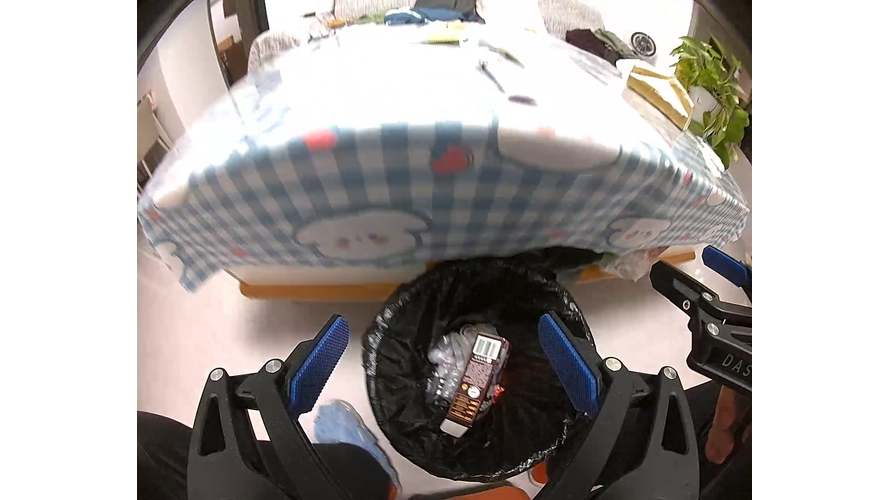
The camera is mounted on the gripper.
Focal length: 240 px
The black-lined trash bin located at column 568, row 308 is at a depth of 0.272m.
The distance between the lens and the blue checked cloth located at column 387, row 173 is 0.138m.
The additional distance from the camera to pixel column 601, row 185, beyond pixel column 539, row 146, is 0.030m.
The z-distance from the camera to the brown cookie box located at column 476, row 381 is 0.323m.
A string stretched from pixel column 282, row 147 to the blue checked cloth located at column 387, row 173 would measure 0.071m.
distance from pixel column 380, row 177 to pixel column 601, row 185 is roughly 0.170m
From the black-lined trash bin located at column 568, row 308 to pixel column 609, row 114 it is 0.237m.
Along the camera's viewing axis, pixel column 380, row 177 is 0.141m out.
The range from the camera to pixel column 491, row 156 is 0.133m.
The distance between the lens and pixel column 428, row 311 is 0.318m.
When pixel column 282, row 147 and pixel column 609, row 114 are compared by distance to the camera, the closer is pixel column 282, row 147.
